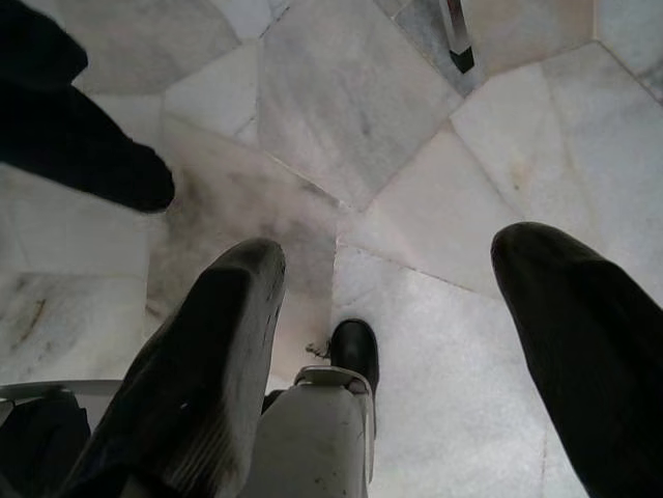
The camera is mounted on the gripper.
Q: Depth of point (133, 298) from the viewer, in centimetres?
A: Around 65.3cm
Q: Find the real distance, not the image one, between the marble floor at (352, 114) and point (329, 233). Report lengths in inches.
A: Around 7.1in
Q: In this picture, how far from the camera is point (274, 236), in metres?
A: Around 0.625m
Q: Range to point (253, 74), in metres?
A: Around 0.638m
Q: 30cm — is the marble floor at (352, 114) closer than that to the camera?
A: No
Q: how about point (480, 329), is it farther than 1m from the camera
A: No
